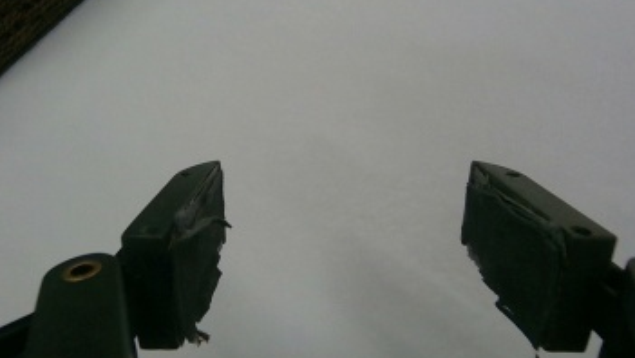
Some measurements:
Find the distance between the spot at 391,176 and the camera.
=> 182mm
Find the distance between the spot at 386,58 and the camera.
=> 210mm
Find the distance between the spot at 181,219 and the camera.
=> 76mm
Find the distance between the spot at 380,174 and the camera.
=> 184mm
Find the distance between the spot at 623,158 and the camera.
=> 161mm
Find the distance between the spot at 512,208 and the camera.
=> 81mm
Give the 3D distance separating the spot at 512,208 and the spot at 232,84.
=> 186mm
